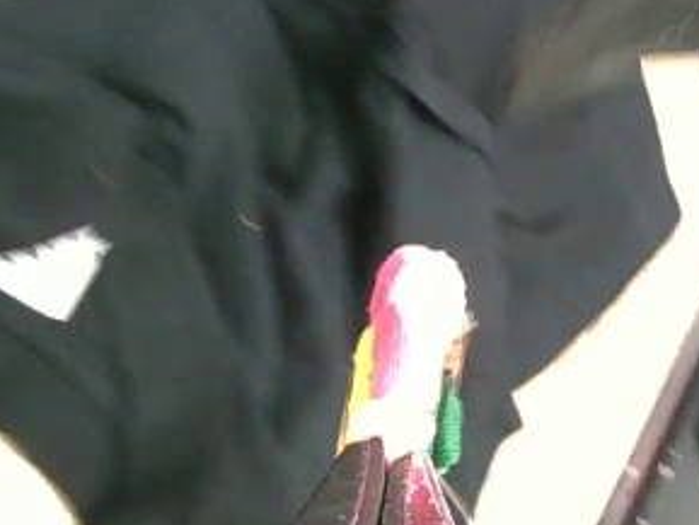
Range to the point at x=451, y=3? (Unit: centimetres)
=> 39.4 centimetres
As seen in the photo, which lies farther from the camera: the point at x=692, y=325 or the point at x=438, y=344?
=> the point at x=692, y=325
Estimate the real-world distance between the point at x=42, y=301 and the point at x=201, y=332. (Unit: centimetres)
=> 5.1 centimetres
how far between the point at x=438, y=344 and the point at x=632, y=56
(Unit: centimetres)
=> 7.8 centimetres
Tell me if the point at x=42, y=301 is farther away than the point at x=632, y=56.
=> yes
